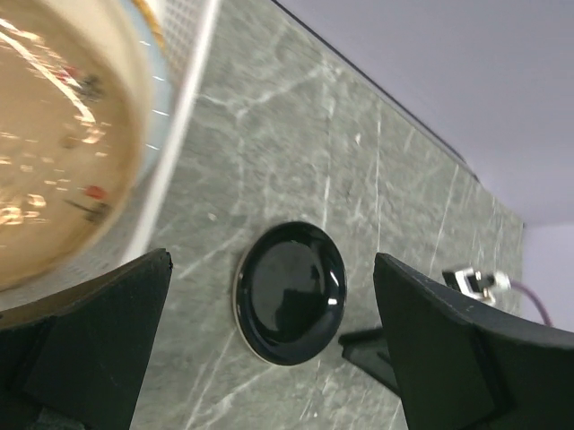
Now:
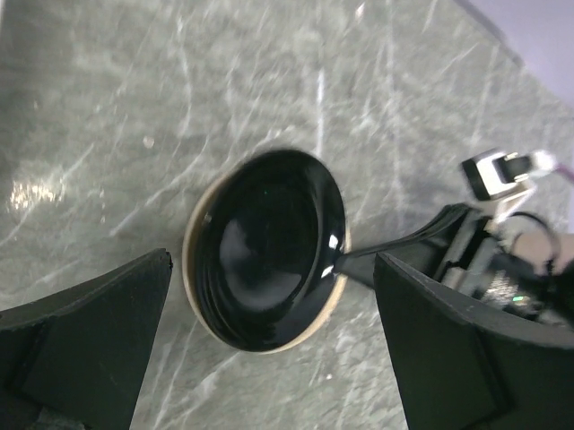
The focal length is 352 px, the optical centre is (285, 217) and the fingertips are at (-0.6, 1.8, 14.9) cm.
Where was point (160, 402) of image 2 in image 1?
[192, 410]
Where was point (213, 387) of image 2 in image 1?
[230, 405]
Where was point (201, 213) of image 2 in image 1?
[239, 269]
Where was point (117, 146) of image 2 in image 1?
[193, 217]
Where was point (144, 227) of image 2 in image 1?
[201, 275]
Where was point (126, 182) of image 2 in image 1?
[195, 242]
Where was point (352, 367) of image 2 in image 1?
[334, 410]
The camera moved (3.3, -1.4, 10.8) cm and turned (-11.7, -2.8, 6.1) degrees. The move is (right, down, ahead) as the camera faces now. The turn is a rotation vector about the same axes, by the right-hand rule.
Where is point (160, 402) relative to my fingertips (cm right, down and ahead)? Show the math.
Same point in image 1: (192, 410)
Lens distortion: small
Corrected for the turn = (192, 410) rotated by (11.7, 2.8, -6.1) degrees = (233, 330)
Parallax in x = 233 - 160 = 73 px
Pixels from centre = 233 - 285 = -52 px
Depth = (focal length * move right - pixels from centre * move ahead) / parallax = (352 * 3.3 - (-52) * 10.8) / 73 = (1161.6 - (-561.6)) / 73 = 1723.2 / 73 = 23.6 cm
Right of the camera: about -8.5 cm
Down from the camera: about 12.6 cm
Offset = (right, down, depth) - fingertips = (-8.5, 12.6, 23.6) - (-0.6, 1.8, 14.9) = (-7.9, 10.8, 8.7) cm
Is that point where the fingertips would close? no
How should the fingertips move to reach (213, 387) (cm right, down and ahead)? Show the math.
Same point in image 1: (230, 405)
Lens distortion: small
Corrected for the turn = (230, 405) rotated by (11.7, 2.8, -6.1) degrees = (266, 323)
Parallax in y = 323 - 387 = -64 px
Pixels from centre = 323 - 217 = 106 px
Depth = (focal length * move down - pixels from centre * move ahead) / parallax = (352 * (-1.4) - 106 * 10.8) / (-64) = (-492.8 - 1144.8) / (-64) = -1637.6 / (-64) = 25.6 cm
Right of the camera: about -5.3 cm
Down from the camera: about 12.5 cm
Offset = (right, down, depth) - fingertips = (-5.3, 12.5, 25.6) - (-0.6, 1.8, 14.9) = (-4.7, 10.7, 10.7) cm
Is that point where the fingertips would close? no
